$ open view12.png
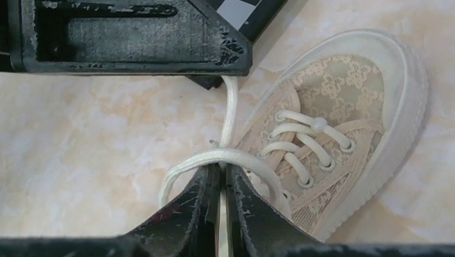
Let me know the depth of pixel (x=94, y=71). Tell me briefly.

That's 13.4cm.

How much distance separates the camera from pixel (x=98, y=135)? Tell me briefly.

Its depth is about 37.0cm.

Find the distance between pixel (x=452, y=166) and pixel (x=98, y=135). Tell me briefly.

My estimate is 30.8cm.

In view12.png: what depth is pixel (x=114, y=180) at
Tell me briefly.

33.7cm.

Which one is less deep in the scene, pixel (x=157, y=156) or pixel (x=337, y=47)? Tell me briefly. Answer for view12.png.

That's pixel (x=337, y=47).

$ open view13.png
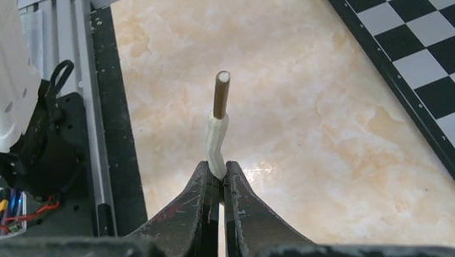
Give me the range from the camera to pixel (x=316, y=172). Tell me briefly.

33.7cm or so.

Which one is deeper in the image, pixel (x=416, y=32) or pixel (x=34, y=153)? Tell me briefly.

Pixel (x=416, y=32) is more distant.

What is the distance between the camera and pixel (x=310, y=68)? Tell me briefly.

Depth: 39.2cm.

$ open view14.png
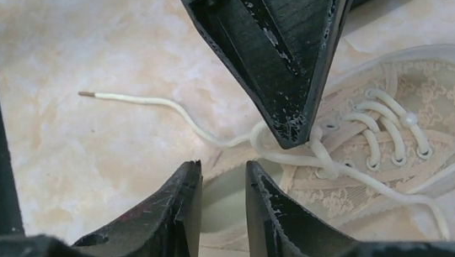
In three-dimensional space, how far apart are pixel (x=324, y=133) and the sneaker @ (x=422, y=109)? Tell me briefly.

8.1cm or so.

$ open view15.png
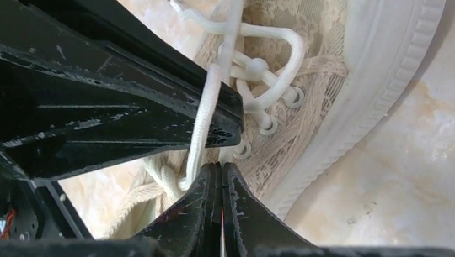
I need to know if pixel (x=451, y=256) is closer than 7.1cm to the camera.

yes

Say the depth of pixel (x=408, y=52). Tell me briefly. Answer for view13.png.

It's about 34.9cm away.

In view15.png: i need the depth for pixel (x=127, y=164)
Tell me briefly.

It's about 31.8cm away.

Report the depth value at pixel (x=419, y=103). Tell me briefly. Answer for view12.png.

22.1cm, roughly.

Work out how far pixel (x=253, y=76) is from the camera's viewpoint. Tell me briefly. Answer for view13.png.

It's roughly 40.4cm from the lens.

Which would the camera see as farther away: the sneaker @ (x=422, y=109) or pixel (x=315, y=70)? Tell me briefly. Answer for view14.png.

I'd go with the sneaker @ (x=422, y=109).

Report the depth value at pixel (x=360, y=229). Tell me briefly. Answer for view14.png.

That's 24.5cm.

